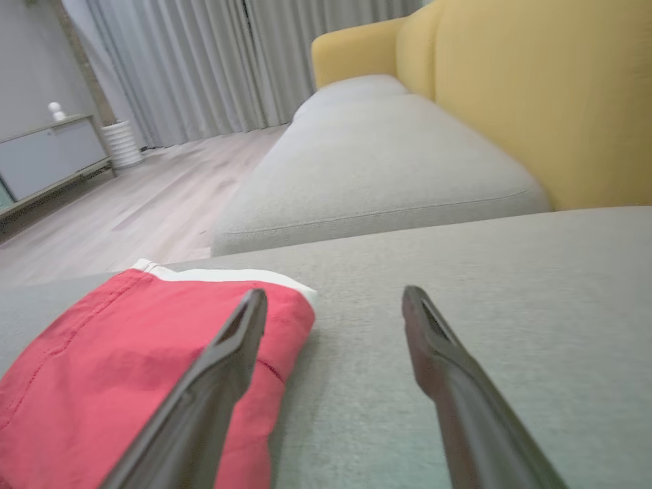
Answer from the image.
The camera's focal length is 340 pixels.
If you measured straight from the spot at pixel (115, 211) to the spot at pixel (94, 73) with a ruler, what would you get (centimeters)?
It comes to 168.2 cm.

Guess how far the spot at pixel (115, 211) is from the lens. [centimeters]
191.9 cm or so.

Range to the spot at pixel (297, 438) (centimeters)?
Its depth is about 16.3 cm.

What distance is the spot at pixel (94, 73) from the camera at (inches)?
It's 111.3 in away.

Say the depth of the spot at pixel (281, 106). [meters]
I'd estimate 3.459 m.

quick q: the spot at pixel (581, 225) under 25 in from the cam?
Yes

